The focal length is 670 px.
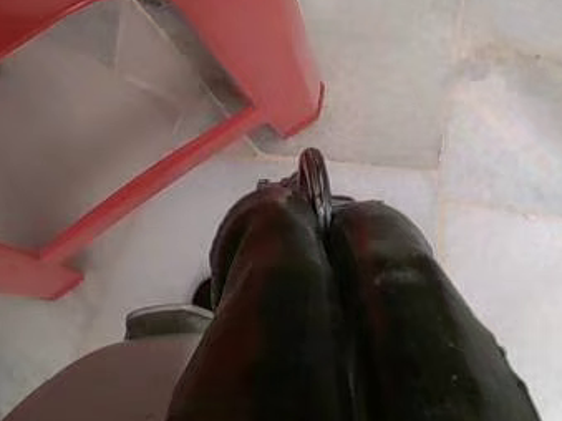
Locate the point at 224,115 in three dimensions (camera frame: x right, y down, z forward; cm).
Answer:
(-5.4, -9.0, 63.8)

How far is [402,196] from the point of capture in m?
0.642

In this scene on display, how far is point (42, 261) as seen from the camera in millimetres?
512

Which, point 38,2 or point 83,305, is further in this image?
point 83,305

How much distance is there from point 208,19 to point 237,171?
30.2 centimetres

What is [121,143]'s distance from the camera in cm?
63.9

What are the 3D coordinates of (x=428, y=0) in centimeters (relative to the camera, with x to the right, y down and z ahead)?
(14.3, -20.4, 65.0)

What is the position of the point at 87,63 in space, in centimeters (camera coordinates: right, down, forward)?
(-18.4, -13.9, 64.3)

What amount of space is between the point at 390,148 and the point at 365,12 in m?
0.134

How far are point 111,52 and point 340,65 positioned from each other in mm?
218

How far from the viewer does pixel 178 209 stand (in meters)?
0.638

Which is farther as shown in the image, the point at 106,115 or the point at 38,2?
the point at 106,115

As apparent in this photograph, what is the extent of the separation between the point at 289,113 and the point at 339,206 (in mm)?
482

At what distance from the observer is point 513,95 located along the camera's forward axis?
0.645m

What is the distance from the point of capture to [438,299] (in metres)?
0.066

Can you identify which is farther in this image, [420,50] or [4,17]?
[420,50]

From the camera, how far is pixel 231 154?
25.15 inches

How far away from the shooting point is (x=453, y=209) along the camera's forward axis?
642 millimetres

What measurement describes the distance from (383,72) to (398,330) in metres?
0.609

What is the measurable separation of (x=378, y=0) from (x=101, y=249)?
0.358m

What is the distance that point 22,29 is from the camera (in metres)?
0.262
